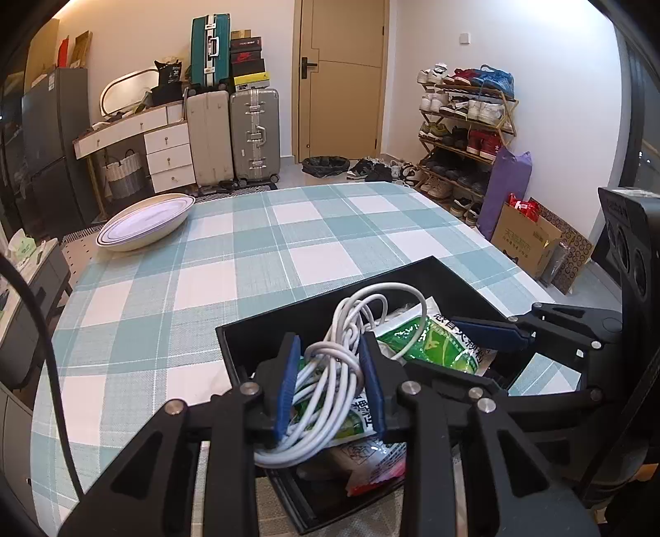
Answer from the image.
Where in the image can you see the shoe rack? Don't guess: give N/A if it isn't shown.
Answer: (466,136)
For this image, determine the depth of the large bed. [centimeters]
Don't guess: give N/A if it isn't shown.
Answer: N/A
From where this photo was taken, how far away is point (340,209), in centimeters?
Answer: 44.1
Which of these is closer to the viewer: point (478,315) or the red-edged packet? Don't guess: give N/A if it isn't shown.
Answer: red-edged packet
